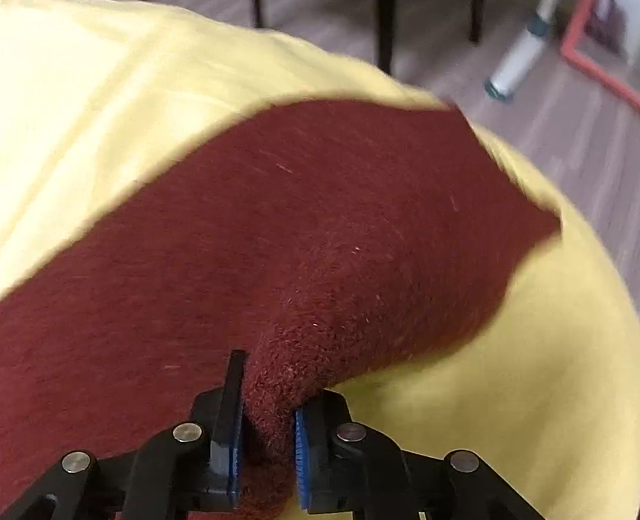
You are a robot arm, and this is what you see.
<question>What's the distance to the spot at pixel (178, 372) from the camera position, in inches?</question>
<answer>5.0 inches</answer>
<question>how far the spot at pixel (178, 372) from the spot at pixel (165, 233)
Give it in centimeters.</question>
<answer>5.9 centimeters</answer>
